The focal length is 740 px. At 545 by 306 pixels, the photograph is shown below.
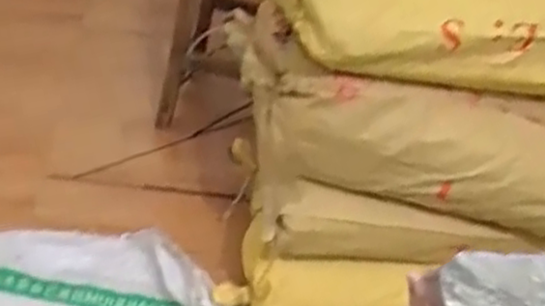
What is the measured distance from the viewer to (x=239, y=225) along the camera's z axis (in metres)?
1.578

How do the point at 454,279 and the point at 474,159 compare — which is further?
the point at 474,159

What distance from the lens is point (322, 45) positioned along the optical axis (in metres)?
1.047

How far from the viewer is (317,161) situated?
119.5cm

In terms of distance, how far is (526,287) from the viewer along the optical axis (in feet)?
1.516

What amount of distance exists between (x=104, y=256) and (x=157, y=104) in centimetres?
52.9

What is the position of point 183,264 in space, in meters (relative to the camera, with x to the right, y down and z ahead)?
(-0.170, 0.213, 1.409)

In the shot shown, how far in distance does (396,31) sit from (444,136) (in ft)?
0.622

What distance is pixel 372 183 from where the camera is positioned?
1198 millimetres

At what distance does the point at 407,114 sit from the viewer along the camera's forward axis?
1.139m

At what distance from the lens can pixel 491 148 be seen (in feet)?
3.825

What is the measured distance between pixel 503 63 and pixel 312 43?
315mm

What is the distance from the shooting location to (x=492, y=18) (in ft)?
3.616

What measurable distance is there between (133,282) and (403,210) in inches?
21.52

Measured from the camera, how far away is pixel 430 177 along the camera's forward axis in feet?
3.865

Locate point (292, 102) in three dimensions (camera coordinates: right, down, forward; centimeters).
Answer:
(3.1, -7.8, 116.3)

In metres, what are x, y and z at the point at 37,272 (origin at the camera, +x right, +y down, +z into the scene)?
(-0.457, 0.233, 1.426)

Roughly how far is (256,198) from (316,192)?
396 mm

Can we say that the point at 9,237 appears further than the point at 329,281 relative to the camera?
Yes

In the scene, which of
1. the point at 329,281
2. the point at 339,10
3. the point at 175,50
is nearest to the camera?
the point at 339,10

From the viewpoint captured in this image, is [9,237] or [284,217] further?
[9,237]

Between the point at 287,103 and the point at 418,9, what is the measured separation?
0.807ft

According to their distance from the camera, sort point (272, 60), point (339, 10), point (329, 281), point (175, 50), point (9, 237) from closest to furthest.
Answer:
point (339, 10), point (272, 60), point (329, 281), point (9, 237), point (175, 50)
